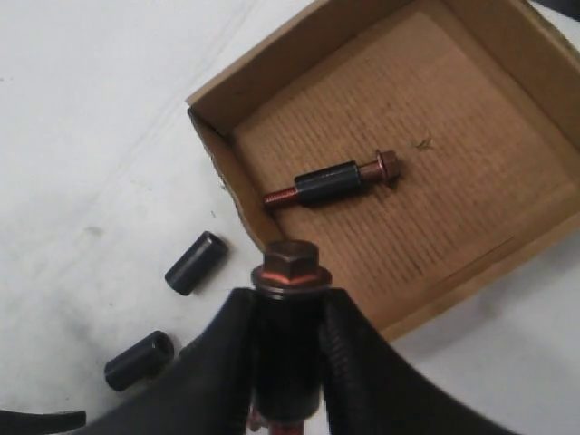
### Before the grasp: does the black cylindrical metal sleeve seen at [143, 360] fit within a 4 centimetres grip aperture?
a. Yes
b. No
a.

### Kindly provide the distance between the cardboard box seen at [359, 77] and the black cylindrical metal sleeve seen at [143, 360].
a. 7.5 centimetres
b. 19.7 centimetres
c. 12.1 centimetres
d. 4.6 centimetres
b.

